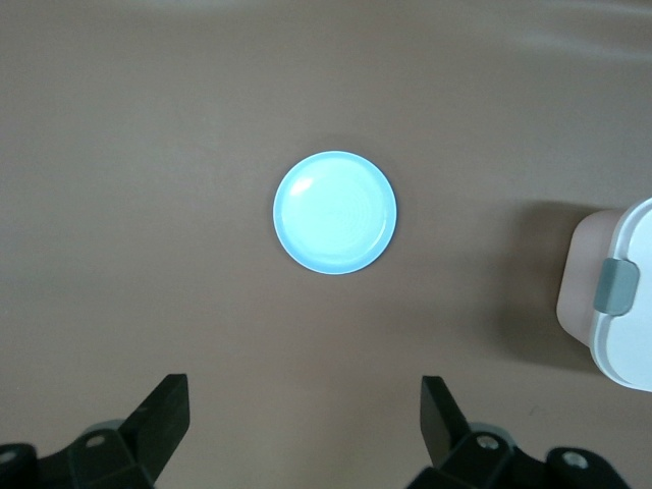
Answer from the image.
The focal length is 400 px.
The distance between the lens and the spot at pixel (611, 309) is 18.0 inches.
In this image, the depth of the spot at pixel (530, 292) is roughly 24.4 inches.
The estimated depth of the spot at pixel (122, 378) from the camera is 25.9 inches.
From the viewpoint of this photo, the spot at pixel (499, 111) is 23.3 inches away.
